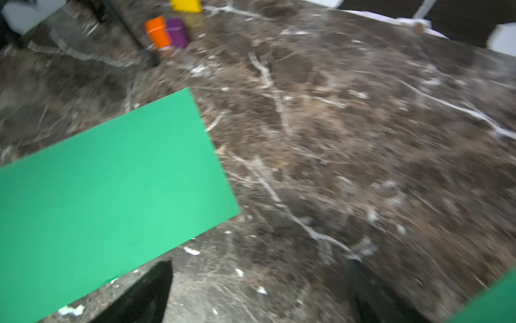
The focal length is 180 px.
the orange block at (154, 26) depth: 29.9 centimeters.
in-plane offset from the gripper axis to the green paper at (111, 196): 17.9 centimeters left / 4.5 centimeters down.
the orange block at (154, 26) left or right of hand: Left.
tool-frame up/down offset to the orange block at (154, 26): 14.7 centimeters up.
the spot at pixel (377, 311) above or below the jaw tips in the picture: Below.
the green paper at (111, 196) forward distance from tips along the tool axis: 12.1 centimeters.
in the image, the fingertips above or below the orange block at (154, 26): Below.
